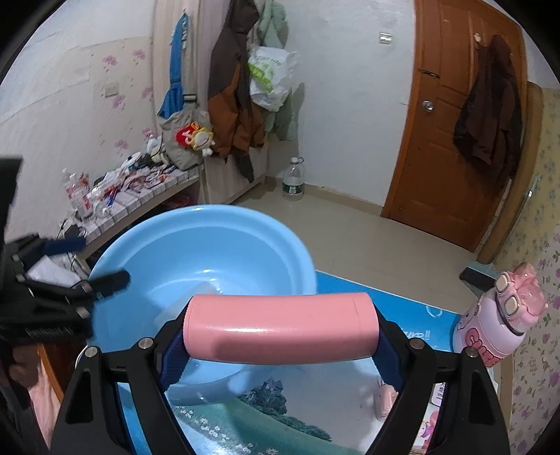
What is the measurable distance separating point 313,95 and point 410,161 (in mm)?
797

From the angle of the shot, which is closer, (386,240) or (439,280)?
(439,280)

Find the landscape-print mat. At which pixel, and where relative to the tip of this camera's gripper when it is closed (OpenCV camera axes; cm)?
[280,403], offset (-0.1, 13.4, 4.6)

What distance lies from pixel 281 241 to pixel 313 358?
0.174 metres

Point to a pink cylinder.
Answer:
(280, 326)

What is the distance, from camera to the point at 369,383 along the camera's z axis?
0.191m

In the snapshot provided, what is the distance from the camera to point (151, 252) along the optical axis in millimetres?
260

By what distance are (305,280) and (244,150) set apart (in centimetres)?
101.8

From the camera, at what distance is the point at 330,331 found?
8.4cm

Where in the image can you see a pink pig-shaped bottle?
(501, 326)

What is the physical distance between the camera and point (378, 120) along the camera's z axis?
1132 millimetres

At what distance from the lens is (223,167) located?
1.188m

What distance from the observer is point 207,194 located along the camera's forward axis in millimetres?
1181

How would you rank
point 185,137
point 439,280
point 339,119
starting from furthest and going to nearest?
point 339,119 → point 439,280 → point 185,137

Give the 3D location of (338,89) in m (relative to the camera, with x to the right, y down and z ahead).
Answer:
(0.380, -0.988, 1.124)

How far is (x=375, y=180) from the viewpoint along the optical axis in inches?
54.61

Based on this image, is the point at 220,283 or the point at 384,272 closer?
the point at 220,283

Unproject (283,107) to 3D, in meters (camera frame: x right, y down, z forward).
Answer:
(0.018, -0.788, 1.107)

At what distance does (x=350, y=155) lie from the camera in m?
1.368

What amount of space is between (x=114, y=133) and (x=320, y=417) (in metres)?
1.399

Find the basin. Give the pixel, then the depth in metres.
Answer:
(210, 245), 0.299 metres
